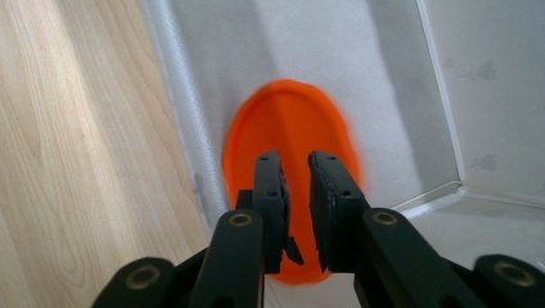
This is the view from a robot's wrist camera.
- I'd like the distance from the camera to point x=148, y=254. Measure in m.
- Depth: 0.260 m.
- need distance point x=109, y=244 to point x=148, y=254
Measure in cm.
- It comes to 3.5 cm.
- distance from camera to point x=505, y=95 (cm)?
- It's about 25.6 cm away.
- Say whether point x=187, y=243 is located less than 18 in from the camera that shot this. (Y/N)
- Y
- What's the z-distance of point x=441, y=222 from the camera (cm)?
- Maybe 28.9 cm.
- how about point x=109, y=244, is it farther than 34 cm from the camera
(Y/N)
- N
